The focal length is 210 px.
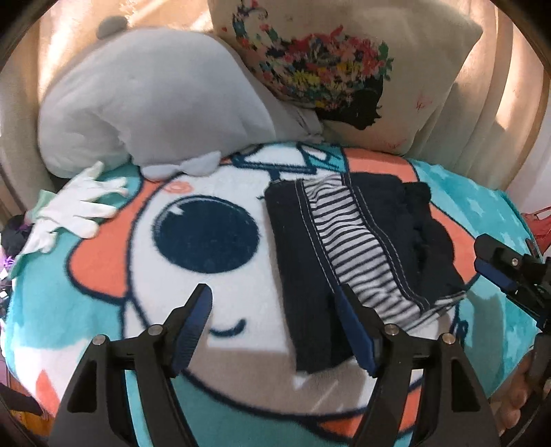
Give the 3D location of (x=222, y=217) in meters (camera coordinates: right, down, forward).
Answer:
(-0.048, -0.012, 0.196)

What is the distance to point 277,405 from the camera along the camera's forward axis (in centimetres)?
10.0

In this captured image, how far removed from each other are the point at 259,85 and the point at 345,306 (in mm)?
255

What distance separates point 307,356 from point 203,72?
26.1 centimetres

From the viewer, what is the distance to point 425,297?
98 millimetres

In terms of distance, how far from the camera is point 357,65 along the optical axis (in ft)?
0.55

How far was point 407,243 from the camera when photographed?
124mm

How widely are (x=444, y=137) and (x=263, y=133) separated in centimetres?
37.9

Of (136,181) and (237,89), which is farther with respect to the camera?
(136,181)

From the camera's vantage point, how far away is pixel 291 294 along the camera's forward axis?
13.0cm

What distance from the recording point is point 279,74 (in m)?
0.20

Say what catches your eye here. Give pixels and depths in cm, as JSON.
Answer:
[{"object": "cartoon-print blanket", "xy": [214, 347], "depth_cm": 12.1}, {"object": "folded pants", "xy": [348, 254], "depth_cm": 13.0}, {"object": "flowered pillow", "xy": [344, 69], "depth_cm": 17.7}, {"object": "grey plush cushion", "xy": [148, 100], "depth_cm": 15.7}]

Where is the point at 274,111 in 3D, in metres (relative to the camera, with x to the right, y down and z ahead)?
(0.001, -0.151, 0.240)

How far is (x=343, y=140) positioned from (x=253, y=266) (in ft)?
0.81

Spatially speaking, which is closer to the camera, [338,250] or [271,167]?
[338,250]

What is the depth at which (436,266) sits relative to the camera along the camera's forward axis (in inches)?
4.34

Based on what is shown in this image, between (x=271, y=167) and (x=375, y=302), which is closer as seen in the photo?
(x=375, y=302)

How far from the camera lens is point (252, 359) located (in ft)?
0.39
